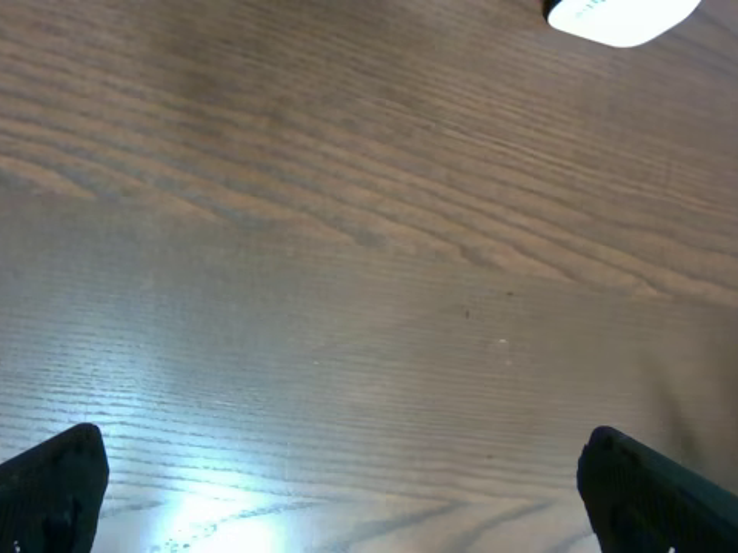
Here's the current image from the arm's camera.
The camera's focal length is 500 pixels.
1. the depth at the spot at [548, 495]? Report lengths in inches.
Somewhere near 16.2in.
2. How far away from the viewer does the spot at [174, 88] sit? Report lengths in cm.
The spot at [174, 88] sits about 29.3cm away.
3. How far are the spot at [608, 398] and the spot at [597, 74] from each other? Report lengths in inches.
Best guess: 10.2in.
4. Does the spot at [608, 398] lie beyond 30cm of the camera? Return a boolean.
true
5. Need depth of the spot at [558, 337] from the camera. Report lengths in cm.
The spot at [558, 337] sits about 40.1cm away.
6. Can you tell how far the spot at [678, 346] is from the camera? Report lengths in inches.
Depth: 17.5in.
